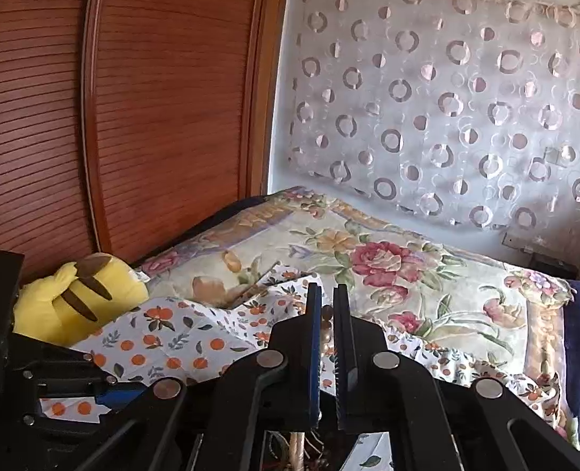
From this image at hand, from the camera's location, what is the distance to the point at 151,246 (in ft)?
3.627

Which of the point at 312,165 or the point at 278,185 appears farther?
the point at 278,185

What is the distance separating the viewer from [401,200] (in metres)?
2.063

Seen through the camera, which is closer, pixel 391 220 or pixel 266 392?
pixel 266 392

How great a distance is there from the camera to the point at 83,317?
0.574m

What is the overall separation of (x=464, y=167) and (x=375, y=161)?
0.582 m

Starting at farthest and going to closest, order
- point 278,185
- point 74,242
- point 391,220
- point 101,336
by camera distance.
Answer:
point 278,185 > point 391,220 > point 74,242 > point 101,336

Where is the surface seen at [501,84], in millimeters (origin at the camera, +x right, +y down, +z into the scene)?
(1183, -850, 1437)

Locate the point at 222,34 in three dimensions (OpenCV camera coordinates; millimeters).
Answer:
(-266, -716, 1017)

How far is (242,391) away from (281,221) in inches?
48.60

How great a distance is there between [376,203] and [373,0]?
54.00 inches

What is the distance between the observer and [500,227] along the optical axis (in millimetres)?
1754

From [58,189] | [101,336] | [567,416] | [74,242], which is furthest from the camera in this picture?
[74,242]

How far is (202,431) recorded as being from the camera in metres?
0.067

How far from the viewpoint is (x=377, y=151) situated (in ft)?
6.647

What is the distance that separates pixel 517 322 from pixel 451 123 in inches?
50.87

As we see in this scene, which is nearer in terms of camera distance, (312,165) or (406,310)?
(406,310)

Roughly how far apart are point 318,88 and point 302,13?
1.865 ft

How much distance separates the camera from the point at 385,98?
1864mm

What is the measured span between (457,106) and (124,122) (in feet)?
5.646

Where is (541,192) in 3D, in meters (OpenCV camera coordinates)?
(1.473, -0.231, 1.520)

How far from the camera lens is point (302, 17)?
1915mm

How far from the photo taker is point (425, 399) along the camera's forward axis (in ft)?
0.208
